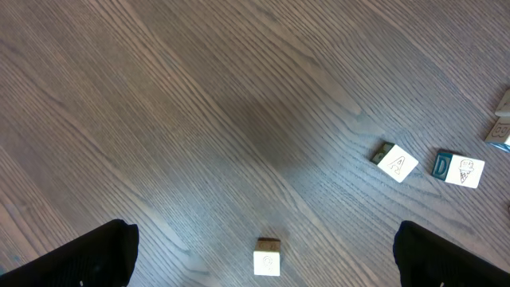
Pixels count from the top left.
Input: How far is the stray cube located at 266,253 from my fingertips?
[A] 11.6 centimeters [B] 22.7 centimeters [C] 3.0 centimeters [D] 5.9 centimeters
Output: [B]
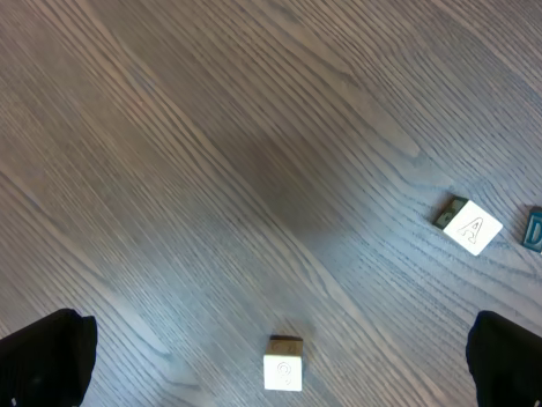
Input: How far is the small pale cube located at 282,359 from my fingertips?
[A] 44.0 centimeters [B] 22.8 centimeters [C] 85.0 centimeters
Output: [B]
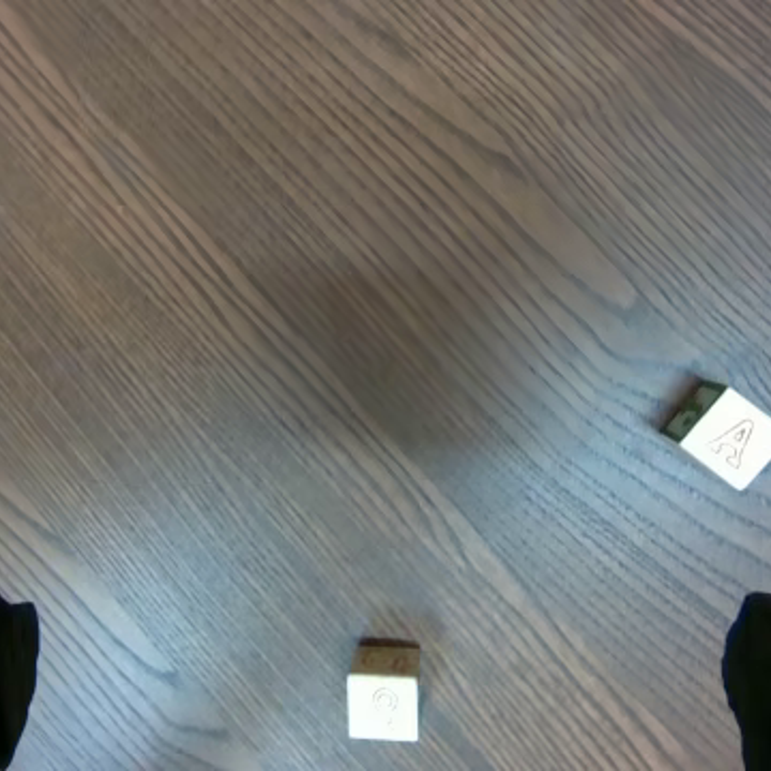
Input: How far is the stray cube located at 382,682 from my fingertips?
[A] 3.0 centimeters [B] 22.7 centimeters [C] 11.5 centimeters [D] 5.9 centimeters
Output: [B]
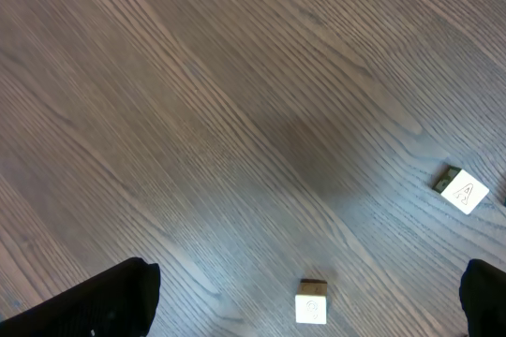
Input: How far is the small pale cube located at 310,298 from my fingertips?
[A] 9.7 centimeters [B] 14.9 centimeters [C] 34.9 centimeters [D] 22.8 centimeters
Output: [D]
